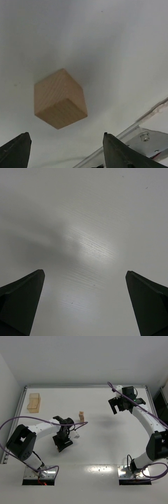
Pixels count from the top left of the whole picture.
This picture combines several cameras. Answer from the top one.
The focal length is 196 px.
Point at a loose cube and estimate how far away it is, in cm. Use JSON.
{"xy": [60, 98], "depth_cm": 13.3}
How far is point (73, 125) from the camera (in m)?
0.22
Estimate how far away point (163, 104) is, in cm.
19.7
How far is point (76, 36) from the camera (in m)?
0.12
